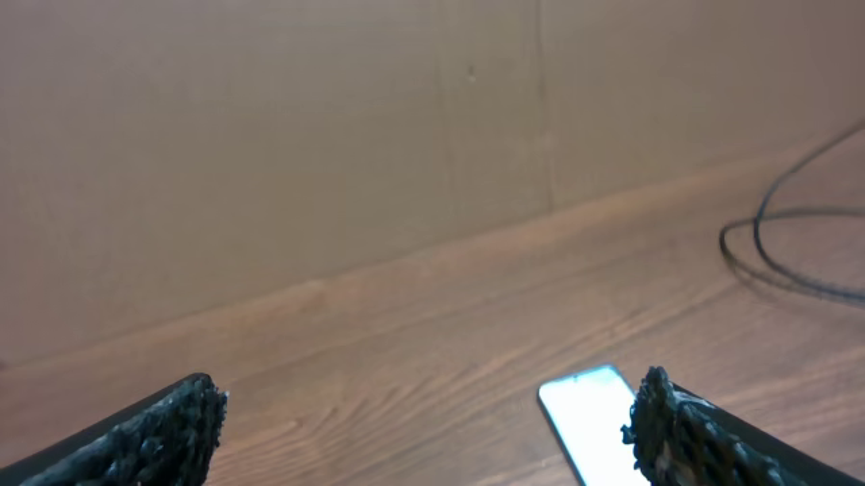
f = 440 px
### Can you confirm the phone lies to the right of the end effector?
Yes.

### To have my jaws aim straight at the phone, which way in my camera view: up or down?
Down.

### I need the approach-axis distance from the fingertips to the phone. Use inches.
8.3 inches.

